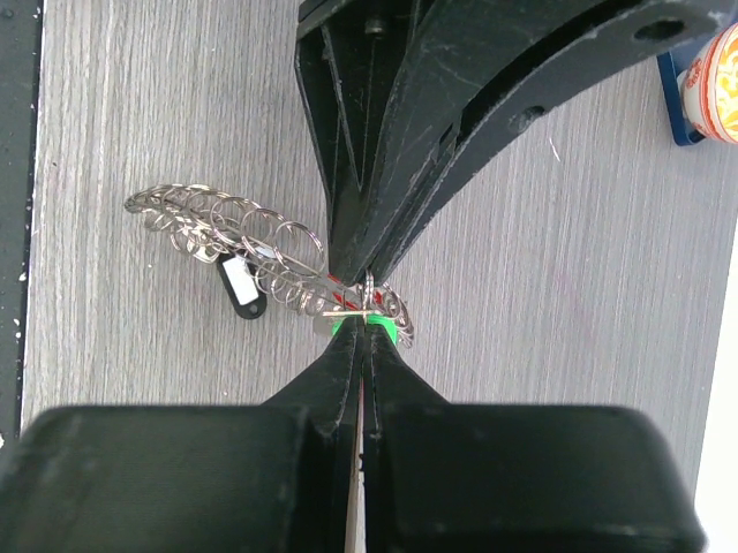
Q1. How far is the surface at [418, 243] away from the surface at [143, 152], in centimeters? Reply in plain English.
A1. As the crow flies, the surface at [418, 243] to the surface at [143, 152] is 19.2 cm.

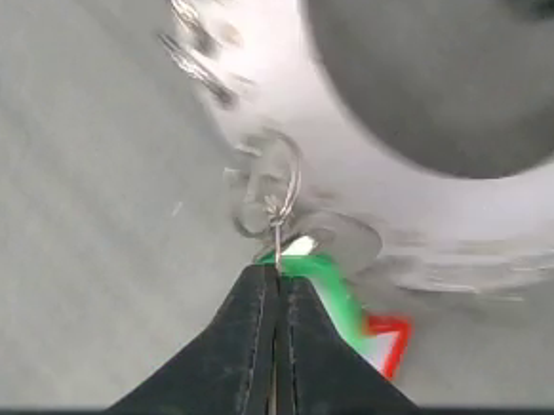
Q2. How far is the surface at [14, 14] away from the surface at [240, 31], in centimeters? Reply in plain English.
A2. As the crow flies, the surface at [14, 14] to the surface at [240, 31] is 8.0 cm.

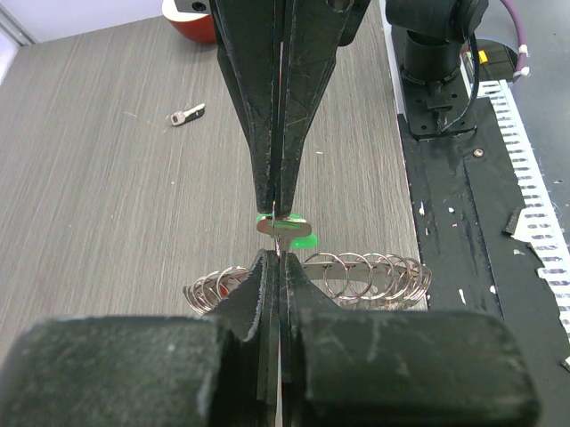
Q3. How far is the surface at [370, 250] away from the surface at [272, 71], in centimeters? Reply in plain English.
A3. As the crow flies, the surface at [370, 250] to the surface at [272, 71] is 27.7 cm.

